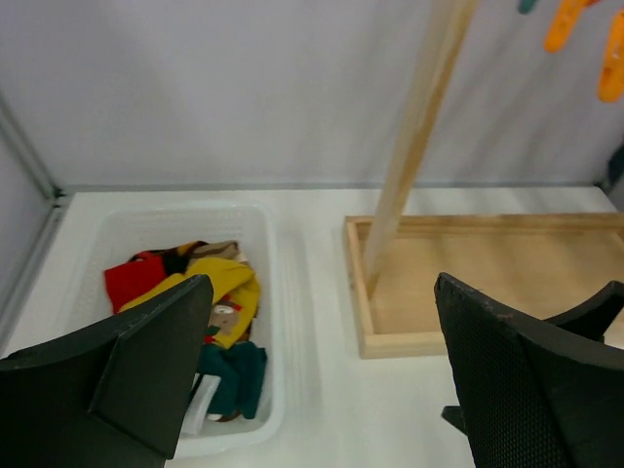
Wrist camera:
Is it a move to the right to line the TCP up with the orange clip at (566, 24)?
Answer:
yep
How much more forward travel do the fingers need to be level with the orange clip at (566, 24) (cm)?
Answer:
It's 23.5 cm.
